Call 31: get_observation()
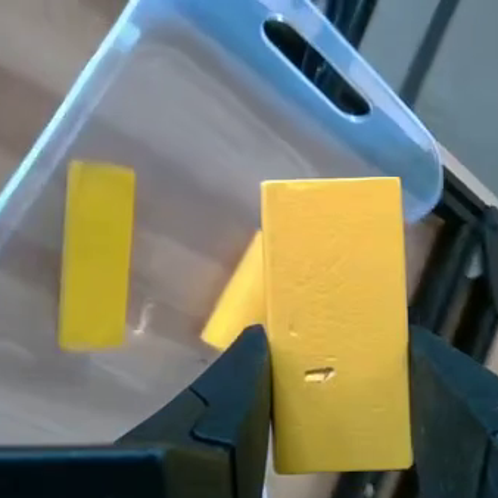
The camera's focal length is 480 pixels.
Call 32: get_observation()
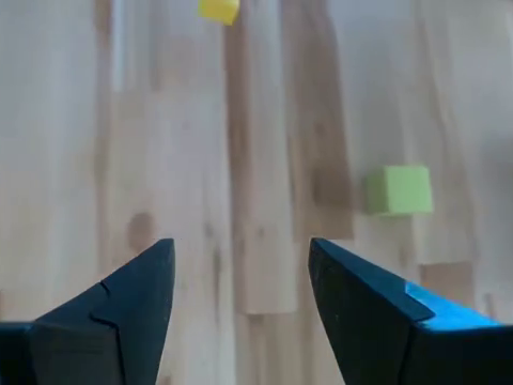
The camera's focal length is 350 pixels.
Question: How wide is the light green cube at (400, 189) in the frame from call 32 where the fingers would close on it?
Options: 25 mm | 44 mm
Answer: 44 mm

